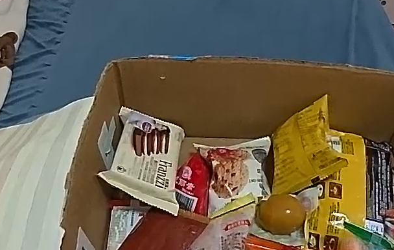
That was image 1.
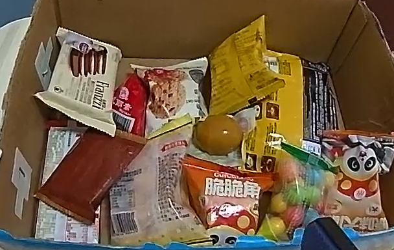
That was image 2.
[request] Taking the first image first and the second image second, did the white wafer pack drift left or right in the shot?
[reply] left
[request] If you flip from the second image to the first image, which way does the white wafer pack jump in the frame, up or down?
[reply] down
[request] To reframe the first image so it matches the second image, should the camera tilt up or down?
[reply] down
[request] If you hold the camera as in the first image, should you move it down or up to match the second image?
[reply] down
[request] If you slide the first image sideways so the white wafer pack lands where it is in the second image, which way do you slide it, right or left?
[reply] left
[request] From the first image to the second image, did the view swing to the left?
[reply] no
